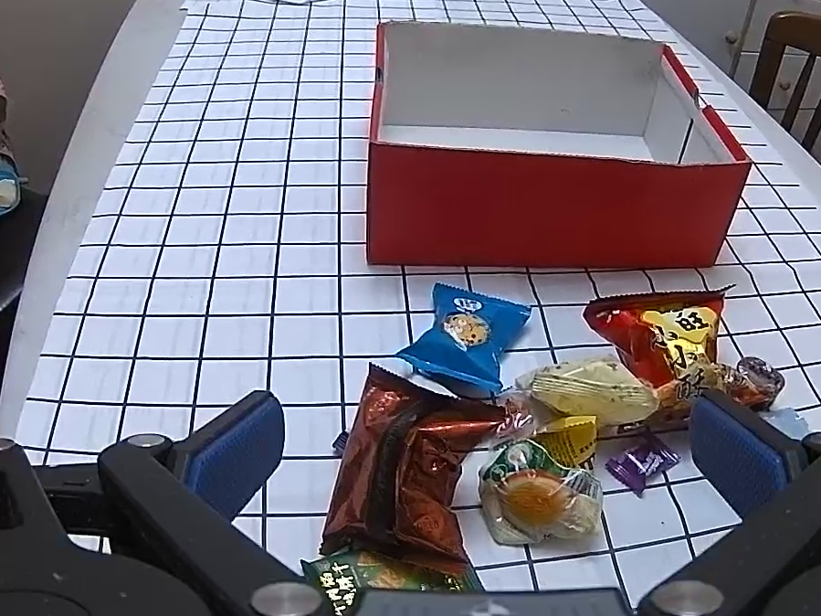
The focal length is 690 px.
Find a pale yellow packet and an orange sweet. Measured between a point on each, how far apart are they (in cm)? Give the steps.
Pale yellow packet: at (592, 390), depth ~ 37.7 cm
Orange sweet: at (542, 495), depth ~ 34.1 cm
Gap in the image plane ~ 5.8 cm
Depth gap = 37.7 - 34.1 = 3.6 cm
Straight-line distance = sqrt(gap in the image plane**2 + depth gap**2) = sqrt(5.8**2 + 3.6**2) = 6.8 cm
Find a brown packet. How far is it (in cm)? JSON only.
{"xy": [405, 472], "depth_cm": 32.2}
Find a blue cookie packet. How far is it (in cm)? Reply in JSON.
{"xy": [466, 335], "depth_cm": 42.1}
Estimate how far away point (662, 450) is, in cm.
40.6
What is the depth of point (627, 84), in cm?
66.4
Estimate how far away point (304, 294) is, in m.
0.479
